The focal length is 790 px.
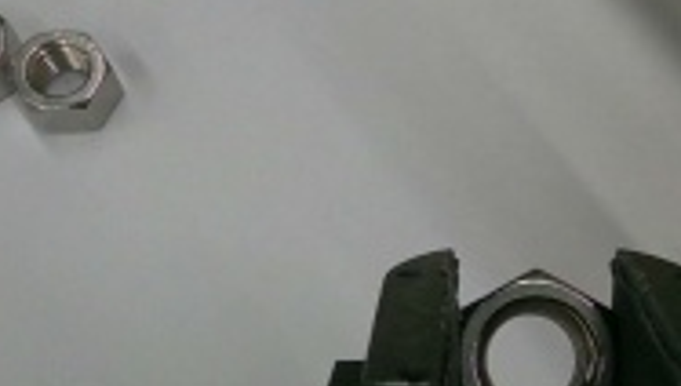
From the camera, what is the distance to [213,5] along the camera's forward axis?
0.717 feet

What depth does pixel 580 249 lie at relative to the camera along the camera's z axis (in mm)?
191

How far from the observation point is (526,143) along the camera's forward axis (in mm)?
202

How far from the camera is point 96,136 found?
0.672 ft

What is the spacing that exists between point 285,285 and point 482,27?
0.088 meters

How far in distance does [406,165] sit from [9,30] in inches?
3.94

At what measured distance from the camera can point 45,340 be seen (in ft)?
0.611

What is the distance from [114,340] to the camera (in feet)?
0.610

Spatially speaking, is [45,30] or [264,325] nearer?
[264,325]

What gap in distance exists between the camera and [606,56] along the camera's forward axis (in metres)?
0.211

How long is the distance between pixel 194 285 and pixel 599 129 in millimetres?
109

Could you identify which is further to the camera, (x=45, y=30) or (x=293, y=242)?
(x=45, y=30)

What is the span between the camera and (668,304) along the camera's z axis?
0.077m

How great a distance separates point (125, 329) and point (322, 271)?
1.81 inches

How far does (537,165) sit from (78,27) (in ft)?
0.397

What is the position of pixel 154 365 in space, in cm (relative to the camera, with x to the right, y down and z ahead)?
(-4.1, 3.9, 18.3)

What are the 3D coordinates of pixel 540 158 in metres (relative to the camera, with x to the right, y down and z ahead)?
(0.052, -0.009, 0.201)

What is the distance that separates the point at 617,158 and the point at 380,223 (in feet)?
0.211

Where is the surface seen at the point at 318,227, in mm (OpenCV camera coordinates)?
(-5, 9, 195)

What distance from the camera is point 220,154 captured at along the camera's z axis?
0.665 ft

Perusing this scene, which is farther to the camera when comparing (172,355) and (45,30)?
(45,30)
